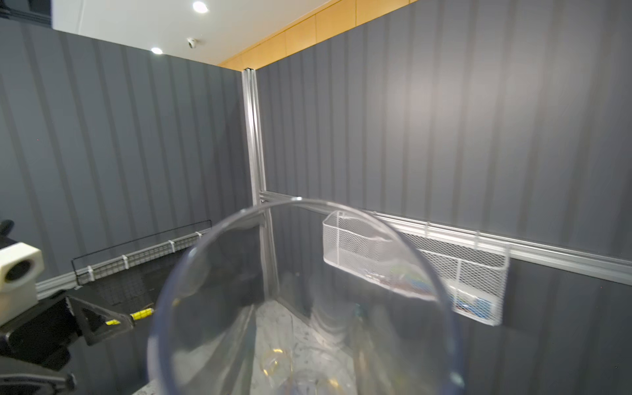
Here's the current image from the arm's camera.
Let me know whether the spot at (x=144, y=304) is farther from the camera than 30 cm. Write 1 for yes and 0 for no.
1
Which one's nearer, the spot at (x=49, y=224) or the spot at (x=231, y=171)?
The spot at (x=49, y=224).
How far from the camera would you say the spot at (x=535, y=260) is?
Approximately 42.0 cm.
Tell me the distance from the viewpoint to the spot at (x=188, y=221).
Approximately 78.1 cm.
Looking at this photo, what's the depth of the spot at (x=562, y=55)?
Approximately 36.7 cm.
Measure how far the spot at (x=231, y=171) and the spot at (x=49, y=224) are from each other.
Approximately 50.7 cm.
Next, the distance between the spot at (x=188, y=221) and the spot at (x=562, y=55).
Approximately 98.4 cm.
